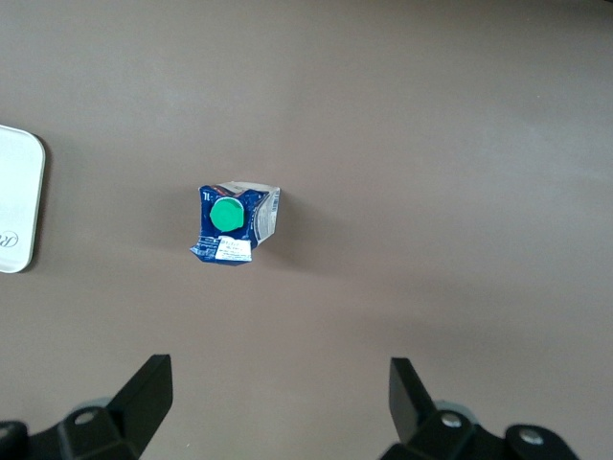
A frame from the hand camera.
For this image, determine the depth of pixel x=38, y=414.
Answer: Its depth is about 62.0 centimetres.
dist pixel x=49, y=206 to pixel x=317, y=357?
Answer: Roughly 48.0 centimetres.
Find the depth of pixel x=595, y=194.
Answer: I'd estimate 55.1 centimetres.
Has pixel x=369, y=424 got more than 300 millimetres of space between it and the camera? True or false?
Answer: True
